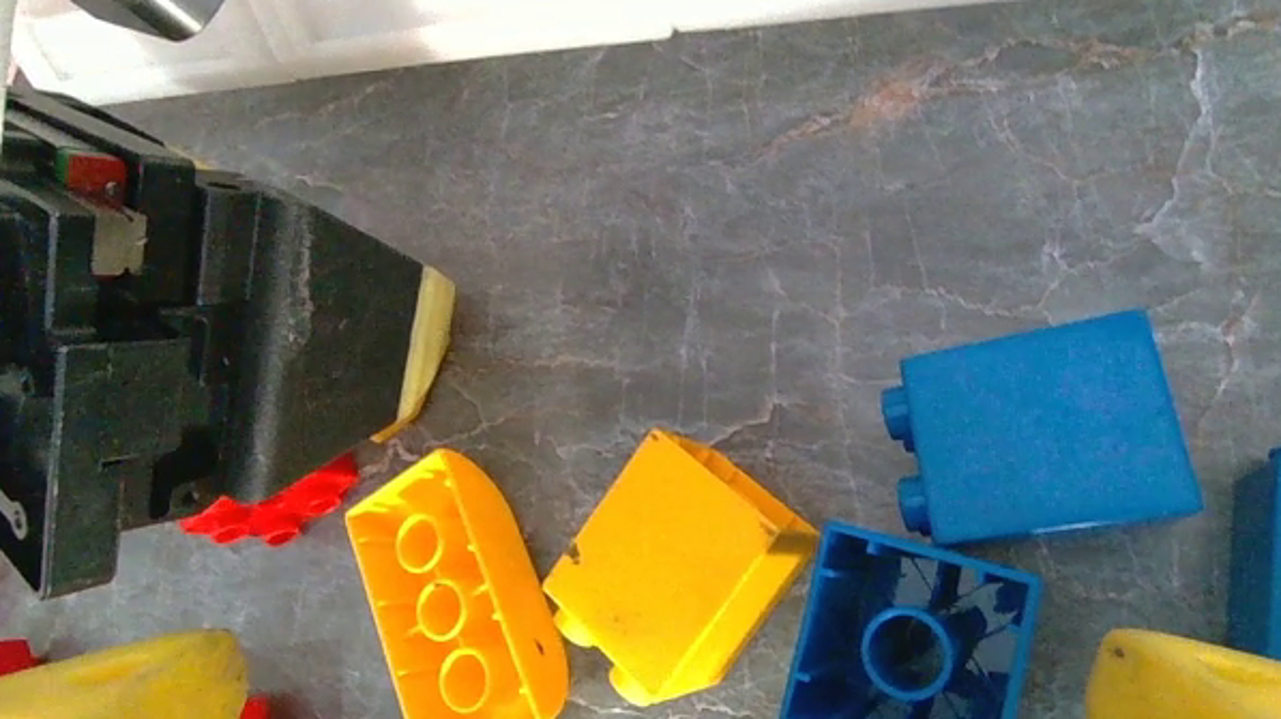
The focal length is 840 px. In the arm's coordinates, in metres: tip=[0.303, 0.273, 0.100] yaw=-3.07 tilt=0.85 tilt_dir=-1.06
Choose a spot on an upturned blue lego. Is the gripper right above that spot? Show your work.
Upturned blue lego: pixel (910, 657)
Where the gripper would land: (785, 653)
Gap right in the picture ≈ 0.016 m
Gap up in the picture ≈ 0.000 m
Picture right, in the arm's axes = (cos(yaw), sin(yaw)) = (cos(-3.07), sin(-3.07)) = (-0.997, -0.072)
Picture up, in the arm's axes = (-sin(yaw), cos(yaw)) = (0.072, -0.997)
Move = gap right × picture right + gap up × picture up = 0.016 × (-0.997, -0.072) + 0.000 × (0.072, -0.997) = (-0.016, -0.001) m
Target = tip + move = (0.303, 0.273) + (-0.016, -0.001) = (0.287, 0.272) m
Distance to move = √((-0.016)² + (-0.001)²) = 0.016 m
Lined up (within 0.02 m)? 0.016 < 0.02, so yes
